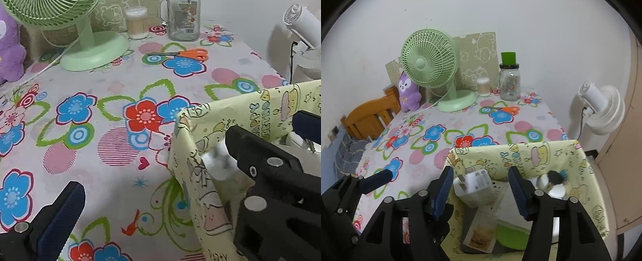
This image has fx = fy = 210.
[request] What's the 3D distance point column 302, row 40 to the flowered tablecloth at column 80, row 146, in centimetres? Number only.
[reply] 70.9
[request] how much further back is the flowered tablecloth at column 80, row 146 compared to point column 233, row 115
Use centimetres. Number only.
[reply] 9.7
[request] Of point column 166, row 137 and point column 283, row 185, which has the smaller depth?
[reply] point column 283, row 185
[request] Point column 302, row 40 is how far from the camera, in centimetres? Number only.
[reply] 52.5
